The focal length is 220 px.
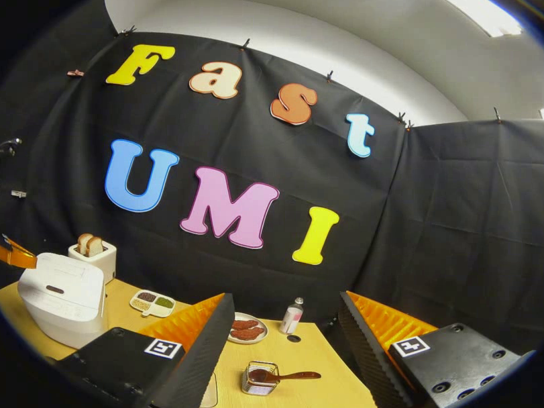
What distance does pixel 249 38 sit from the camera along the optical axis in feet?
3.081

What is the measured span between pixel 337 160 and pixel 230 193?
0.573 metres

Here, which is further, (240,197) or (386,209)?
(386,209)

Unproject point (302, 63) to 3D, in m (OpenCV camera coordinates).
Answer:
(0.169, -0.982, 1.065)

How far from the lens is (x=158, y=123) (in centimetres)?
80.8

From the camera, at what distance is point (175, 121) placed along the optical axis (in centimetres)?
83.7

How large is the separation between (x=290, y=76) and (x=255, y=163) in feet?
2.053

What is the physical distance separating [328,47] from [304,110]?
2.650 ft

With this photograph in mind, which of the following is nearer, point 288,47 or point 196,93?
point 196,93

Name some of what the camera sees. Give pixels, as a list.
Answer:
- wire chopstick holder (260, 389)

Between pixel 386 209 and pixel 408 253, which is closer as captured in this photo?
pixel 408 253

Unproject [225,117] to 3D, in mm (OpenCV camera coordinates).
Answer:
(-219, -450, 912)

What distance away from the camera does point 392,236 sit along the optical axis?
3.357ft

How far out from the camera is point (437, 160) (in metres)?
0.925

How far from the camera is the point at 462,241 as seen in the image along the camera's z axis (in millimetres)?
653

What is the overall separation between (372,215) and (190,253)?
95.9 centimetres

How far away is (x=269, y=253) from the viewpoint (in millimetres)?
954

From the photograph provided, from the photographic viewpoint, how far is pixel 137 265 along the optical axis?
2.679 feet
